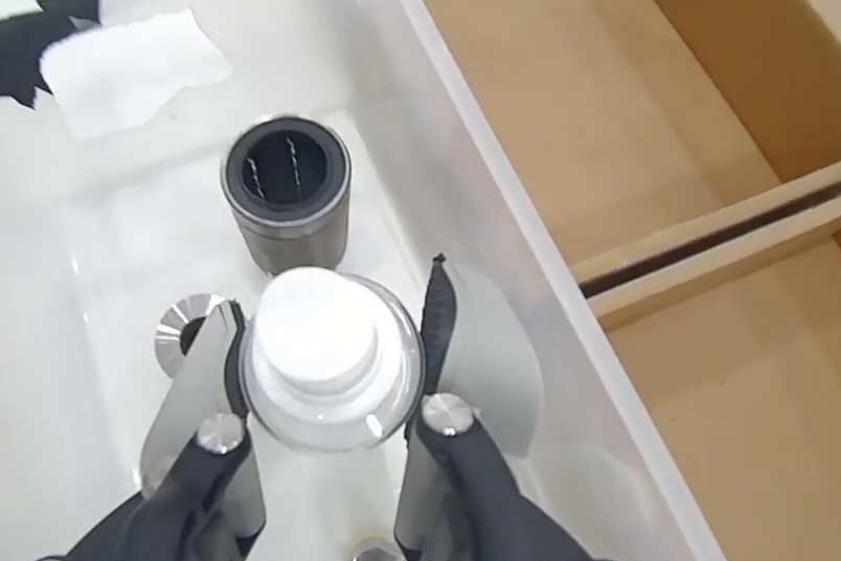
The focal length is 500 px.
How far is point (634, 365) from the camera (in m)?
0.241
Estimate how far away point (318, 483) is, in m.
0.232
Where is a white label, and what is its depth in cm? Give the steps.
Pixel: (133, 67)
Opposite edges: (59, 105), (204, 32)
Size in pixels = √((204 − 59)² + (105 − 32)²) = 162 px
Actual size ≈ 7.4 cm
Depth = focal length × actual size / size in pixels = 500 × 7.4 / 162 = 22.8 cm
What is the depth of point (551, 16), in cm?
30.1
